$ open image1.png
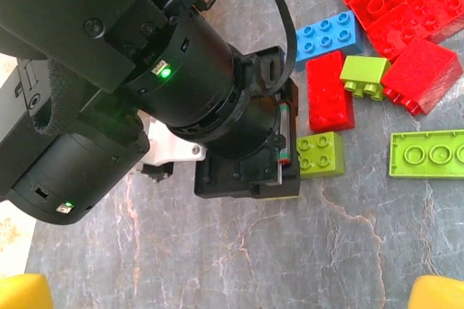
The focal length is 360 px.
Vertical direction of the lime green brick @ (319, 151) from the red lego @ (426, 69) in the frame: down
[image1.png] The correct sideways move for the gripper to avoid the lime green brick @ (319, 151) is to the left.
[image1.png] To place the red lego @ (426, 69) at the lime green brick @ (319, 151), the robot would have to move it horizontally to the left in the image.
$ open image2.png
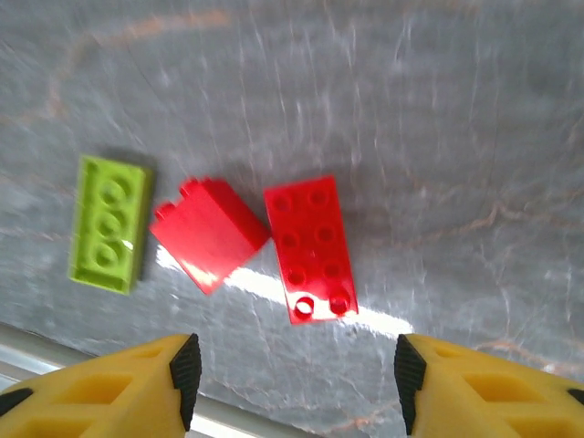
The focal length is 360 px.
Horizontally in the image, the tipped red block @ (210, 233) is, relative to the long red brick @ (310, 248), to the left.
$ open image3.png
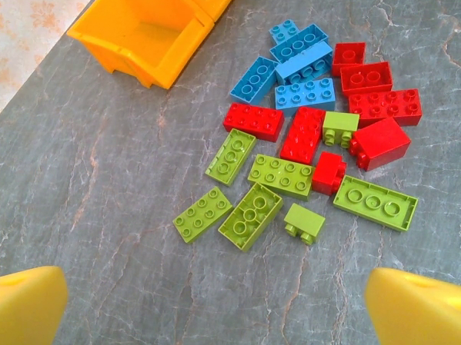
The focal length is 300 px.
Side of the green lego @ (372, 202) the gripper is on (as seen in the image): left
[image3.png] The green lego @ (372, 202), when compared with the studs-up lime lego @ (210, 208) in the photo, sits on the right.
